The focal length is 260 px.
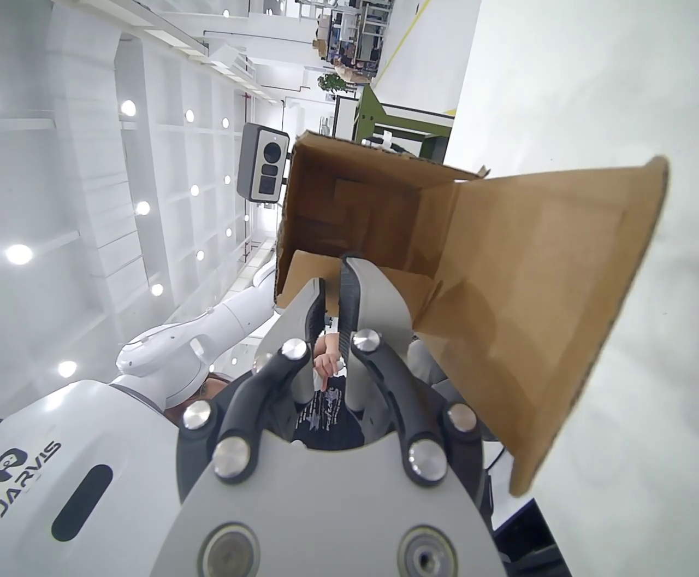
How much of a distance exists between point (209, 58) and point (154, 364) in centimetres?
559.3

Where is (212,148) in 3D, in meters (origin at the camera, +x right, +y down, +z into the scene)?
(-2.705, -2.641, 5.281)

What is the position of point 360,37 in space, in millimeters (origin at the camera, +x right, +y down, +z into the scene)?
(256, -3525, 3676)

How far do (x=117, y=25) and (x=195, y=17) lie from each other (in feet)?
3.678

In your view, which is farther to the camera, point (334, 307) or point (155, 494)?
point (155, 494)

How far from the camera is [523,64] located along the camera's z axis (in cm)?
31.0

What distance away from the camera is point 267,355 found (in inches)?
3.36

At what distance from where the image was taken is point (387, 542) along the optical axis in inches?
1.76

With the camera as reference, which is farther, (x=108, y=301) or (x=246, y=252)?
(x=246, y=252)

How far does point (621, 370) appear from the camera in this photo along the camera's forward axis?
181 millimetres

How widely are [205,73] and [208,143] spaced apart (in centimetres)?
126.7

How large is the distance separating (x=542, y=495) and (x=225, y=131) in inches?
273.17

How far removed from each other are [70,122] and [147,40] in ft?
5.602

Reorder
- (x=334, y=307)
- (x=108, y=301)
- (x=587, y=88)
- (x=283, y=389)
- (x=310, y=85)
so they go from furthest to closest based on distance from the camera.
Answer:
(x=310, y=85) → (x=108, y=301) → (x=587, y=88) → (x=334, y=307) → (x=283, y=389)

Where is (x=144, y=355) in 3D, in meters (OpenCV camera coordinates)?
(-0.323, 0.130, 0.412)

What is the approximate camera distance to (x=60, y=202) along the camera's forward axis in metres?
3.032

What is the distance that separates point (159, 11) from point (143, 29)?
0.362 metres

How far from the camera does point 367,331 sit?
0.289 ft

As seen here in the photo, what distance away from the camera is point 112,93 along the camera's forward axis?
332.0 centimetres

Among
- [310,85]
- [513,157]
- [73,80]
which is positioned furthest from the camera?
[310,85]

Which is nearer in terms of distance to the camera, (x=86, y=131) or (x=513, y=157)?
(x=513, y=157)

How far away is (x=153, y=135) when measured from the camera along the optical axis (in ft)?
12.773

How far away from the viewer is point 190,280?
520.1 centimetres
